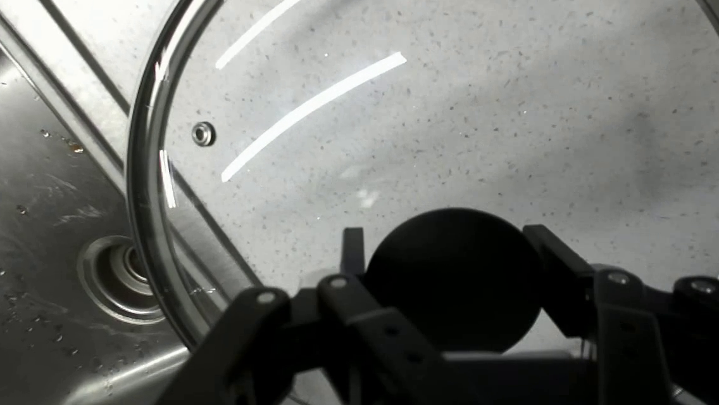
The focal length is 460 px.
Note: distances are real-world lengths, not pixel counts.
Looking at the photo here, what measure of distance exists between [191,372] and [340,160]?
0.213 metres

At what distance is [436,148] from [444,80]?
4.1cm

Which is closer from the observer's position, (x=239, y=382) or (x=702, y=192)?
(x=239, y=382)

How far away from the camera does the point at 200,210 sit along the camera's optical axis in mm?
320

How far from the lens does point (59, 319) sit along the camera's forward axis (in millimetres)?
554

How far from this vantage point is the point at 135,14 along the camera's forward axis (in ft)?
0.880

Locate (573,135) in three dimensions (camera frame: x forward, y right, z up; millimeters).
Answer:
(271, 126, 39)

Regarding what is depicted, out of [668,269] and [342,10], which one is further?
[668,269]

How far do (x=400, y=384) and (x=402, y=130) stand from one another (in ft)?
0.708

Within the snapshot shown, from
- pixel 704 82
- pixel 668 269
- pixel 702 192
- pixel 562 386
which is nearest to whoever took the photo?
pixel 562 386

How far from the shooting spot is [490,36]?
0.253 m

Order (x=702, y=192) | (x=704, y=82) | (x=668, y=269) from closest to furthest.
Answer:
(x=704, y=82) → (x=702, y=192) → (x=668, y=269)

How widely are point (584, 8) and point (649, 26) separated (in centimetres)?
3.6

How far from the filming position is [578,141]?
0.893 ft

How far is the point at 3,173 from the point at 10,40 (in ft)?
0.834

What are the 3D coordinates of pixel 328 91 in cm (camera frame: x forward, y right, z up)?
(27.6, -1.8, 6.6)

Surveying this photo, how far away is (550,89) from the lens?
10.29 inches

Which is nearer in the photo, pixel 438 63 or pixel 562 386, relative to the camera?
pixel 562 386

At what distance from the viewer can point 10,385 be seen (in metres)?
0.593

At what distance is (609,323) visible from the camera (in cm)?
9.4

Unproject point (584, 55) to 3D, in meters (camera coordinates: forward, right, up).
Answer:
(0.252, 0.123, 0.080)

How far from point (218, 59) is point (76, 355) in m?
0.484

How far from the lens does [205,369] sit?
9.1cm
